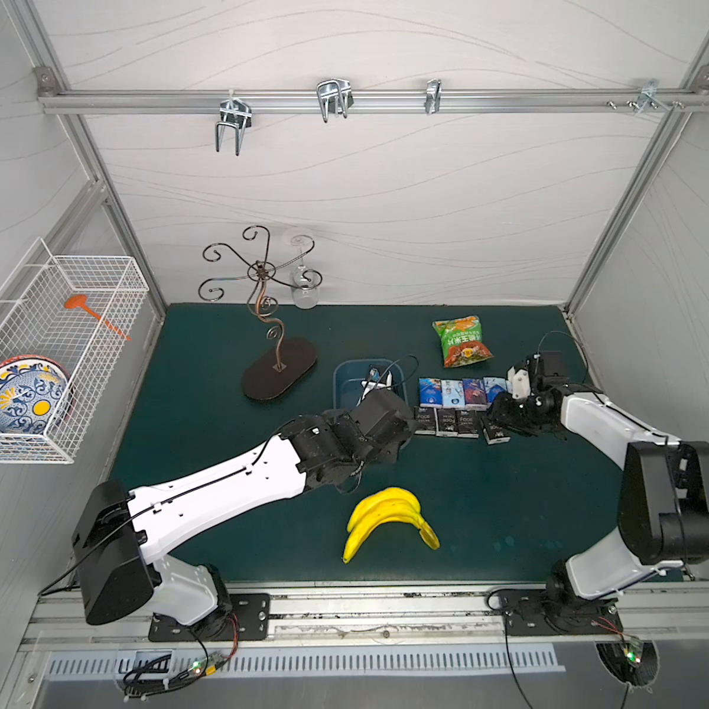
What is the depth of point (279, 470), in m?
0.49
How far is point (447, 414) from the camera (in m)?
0.99
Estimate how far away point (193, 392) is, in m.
1.05
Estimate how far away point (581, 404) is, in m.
0.64
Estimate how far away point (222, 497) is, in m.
0.46
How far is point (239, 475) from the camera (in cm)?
47.3
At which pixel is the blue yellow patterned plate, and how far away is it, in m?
(31, 393), 0.638 m
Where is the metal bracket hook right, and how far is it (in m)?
(649, 88), 0.778 m
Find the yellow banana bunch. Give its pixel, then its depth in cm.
(399, 505), 82.2 cm
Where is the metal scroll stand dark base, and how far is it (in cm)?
(262, 270), 86.2 cm
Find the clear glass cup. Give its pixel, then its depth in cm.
(304, 295), 101.4 cm
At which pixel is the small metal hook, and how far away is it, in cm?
(432, 97), 80.1 cm
